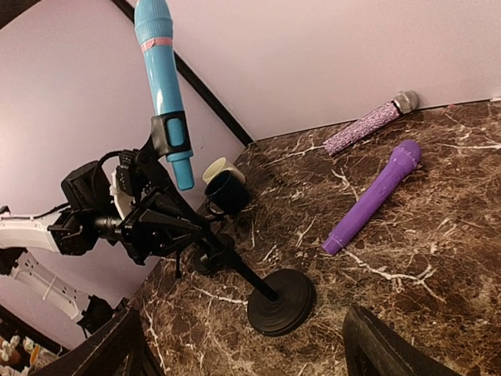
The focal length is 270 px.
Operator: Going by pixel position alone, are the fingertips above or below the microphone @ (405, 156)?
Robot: The fingertips appear below the microphone @ (405, 156) in the photo.
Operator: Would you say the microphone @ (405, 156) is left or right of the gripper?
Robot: For the microphone @ (405, 156), it's right.
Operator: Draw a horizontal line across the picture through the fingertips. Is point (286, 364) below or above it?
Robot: Point (286, 364) appears below the fingertips in the picture.
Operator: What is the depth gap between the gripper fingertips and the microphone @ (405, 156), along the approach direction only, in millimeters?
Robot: Looks like 293 millimeters.
